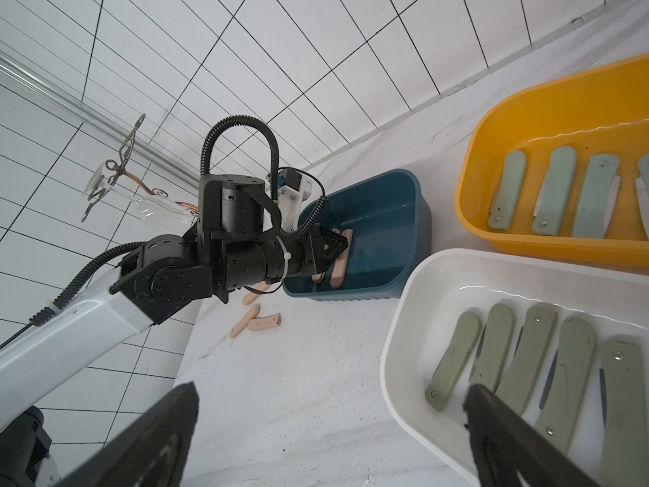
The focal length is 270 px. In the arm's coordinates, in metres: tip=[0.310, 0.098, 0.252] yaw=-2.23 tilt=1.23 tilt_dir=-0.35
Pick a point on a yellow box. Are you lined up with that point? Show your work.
Yellow box: at (639, 105)
Where the gripper would land if lowered straight down: (505, 440)
Offset right in the picture: about 0.202 m
Offset up in the picture: about 0.231 m
Picture right, in the arm's axes = (cos(yaw), sin(yaw)) = (cos(-2.23), sin(-2.23)) = (-0.612, -0.790)
Picture up, in the arm's axes = (-sin(yaw), cos(yaw)) = (0.790, -0.612)
Move = offset right * picture right + offset up * picture up = 0.202 * (-0.612, -0.790) + 0.231 * (0.790, -0.612) = (0.059, -0.301) m
Target = tip + move = (0.310, 0.098) + (0.059, -0.301) = (0.369, -0.203) m
Distance to move = sqrt(0.059^2 + (-0.301)^2) = 0.307 m
Lined up (within 0.02 m)? 0.307 >= 0.02, so no
